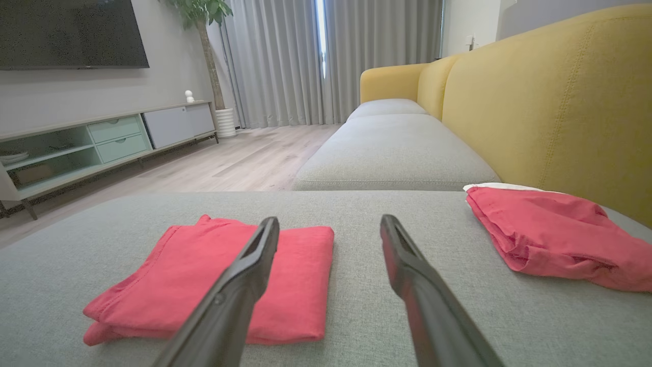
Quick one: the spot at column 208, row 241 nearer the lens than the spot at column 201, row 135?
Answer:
Yep
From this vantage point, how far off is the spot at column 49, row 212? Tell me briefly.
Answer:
About 152.6 centimetres from the camera.
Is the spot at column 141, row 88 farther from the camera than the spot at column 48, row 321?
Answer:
Yep
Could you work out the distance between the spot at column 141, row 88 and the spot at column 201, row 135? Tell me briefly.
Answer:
roughly 68.1 centimetres
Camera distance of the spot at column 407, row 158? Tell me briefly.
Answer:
The spot at column 407, row 158 sits about 68.0 centimetres away.
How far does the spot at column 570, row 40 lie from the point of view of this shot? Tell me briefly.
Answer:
Its depth is about 44.6 centimetres.
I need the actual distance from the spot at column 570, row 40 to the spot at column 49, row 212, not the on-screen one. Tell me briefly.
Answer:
approx 251.0 centimetres
